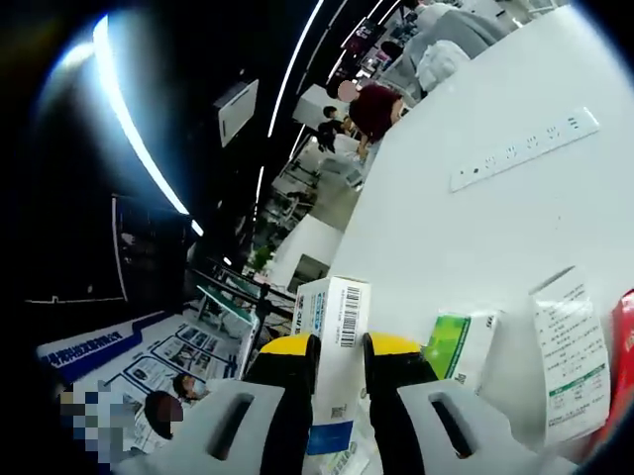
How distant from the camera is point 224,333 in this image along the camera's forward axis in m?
3.605

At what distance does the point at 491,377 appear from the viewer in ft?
0.427

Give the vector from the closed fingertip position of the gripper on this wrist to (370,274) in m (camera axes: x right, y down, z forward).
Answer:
(0.058, 0.018, 0.328)

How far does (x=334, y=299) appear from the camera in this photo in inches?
4.50

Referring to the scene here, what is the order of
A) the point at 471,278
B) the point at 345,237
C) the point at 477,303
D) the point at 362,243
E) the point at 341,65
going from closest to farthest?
the point at 477,303 → the point at 471,278 → the point at 362,243 → the point at 345,237 → the point at 341,65

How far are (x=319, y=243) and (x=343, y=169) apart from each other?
3.284 ft

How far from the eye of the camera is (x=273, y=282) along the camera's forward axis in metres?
2.108

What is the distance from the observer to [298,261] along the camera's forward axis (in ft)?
6.686

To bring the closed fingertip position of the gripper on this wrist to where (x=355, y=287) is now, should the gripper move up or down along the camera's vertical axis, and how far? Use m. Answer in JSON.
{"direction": "up", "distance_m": 0.028}

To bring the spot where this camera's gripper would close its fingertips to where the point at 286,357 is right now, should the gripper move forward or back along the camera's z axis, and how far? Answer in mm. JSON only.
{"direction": "back", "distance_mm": 48}

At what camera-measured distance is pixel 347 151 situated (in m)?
2.251

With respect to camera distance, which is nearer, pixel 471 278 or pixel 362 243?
pixel 471 278

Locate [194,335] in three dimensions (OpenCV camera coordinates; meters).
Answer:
(-2.586, 1.694, 2.807)

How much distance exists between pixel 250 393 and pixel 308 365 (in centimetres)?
3.4

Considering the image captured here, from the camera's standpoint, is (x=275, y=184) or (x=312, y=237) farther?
(x=275, y=184)

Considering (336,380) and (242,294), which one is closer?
(336,380)

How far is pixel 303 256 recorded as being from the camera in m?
2.093

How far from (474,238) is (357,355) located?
0.229m

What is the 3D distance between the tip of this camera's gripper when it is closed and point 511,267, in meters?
0.186

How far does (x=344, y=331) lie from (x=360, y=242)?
48.8 centimetres

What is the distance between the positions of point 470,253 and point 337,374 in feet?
0.757

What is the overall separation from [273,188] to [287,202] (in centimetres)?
51.2

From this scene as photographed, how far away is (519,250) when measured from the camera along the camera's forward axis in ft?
0.559

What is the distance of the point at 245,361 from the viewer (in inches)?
23.74

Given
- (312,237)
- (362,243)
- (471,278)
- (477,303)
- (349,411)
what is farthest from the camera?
(312,237)

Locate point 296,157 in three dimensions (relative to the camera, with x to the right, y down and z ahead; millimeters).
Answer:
(-1082, -2119, 4953)

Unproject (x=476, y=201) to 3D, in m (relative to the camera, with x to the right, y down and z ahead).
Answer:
(0.207, -0.060, 0.263)
